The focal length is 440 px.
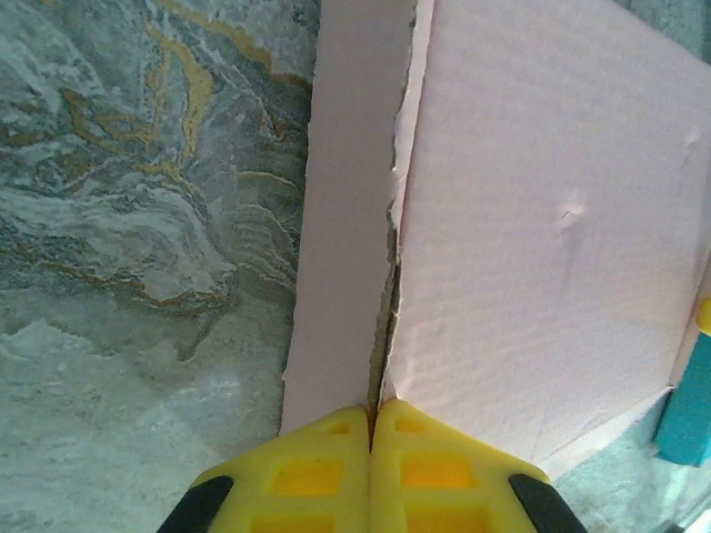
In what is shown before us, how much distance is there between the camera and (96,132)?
0.248 feet

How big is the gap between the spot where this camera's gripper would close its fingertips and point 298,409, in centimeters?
2.4

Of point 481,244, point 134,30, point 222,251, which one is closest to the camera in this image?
point 134,30

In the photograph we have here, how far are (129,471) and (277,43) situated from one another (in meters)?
0.098

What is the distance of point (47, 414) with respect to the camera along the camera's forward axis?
0.272 feet

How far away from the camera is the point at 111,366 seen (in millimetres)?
88

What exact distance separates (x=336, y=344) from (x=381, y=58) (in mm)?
59

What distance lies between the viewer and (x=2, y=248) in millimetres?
72

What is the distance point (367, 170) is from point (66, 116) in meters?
0.053

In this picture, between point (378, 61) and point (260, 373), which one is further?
point (260, 373)

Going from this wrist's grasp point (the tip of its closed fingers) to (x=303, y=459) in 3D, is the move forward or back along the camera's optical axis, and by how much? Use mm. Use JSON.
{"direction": "back", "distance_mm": 23}

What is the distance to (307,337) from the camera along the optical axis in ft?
0.342

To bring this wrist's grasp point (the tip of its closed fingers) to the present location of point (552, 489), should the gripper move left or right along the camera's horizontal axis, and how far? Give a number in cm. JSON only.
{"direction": "right", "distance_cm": 2.5}

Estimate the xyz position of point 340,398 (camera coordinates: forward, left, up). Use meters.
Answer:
(0.096, 0.004, -0.029)

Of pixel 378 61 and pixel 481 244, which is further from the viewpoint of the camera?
pixel 481 244

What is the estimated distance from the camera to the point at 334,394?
97mm

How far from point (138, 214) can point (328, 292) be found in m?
0.041

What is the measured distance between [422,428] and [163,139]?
7.2 cm

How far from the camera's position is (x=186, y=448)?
0.102 meters

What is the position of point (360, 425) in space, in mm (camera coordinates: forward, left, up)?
(79, 0, -29)

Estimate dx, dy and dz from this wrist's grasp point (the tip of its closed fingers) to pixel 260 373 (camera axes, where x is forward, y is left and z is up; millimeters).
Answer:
(16, 26, 8)

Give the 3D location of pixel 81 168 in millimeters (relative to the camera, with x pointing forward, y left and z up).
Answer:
(76, 49, 17)

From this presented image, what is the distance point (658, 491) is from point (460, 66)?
47.7cm

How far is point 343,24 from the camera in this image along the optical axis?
8.7 cm

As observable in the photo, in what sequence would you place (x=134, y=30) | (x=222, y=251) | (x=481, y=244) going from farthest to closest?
(x=481, y=244), (x=222, y=251), (x=134, y=30)

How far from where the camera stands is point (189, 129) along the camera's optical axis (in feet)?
0.276
